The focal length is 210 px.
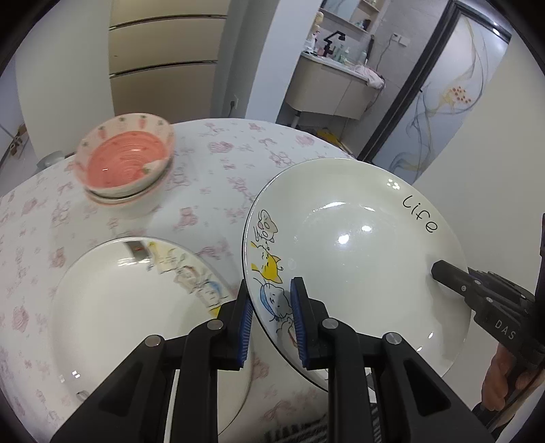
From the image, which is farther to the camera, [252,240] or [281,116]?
[281,116]

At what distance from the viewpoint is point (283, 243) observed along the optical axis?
149 mm

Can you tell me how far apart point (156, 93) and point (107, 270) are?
3.177ft

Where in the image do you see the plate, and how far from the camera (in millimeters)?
[358, 252], 168 millimeters

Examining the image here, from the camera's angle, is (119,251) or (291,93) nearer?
(119,251)

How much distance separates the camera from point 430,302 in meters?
0.141

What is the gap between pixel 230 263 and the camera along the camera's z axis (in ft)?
0.791

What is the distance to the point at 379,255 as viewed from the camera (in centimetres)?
16.9

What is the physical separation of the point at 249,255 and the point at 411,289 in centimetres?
14.6

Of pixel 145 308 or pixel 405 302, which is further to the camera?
pixel 145 308

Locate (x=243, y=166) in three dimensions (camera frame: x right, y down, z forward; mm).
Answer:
(-48, -106, 339)

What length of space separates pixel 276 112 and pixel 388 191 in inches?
51.40

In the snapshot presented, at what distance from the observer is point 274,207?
152 millimetres

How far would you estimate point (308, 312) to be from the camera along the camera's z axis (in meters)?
0.085

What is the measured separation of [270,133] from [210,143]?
5.64 inches

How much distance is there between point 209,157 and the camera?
332 millimetres

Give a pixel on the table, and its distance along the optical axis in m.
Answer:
(211, 177), 0.307 m

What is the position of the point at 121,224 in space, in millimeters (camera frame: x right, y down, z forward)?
(-199, -7, 224)

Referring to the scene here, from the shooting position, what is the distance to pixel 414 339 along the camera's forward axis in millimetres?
123
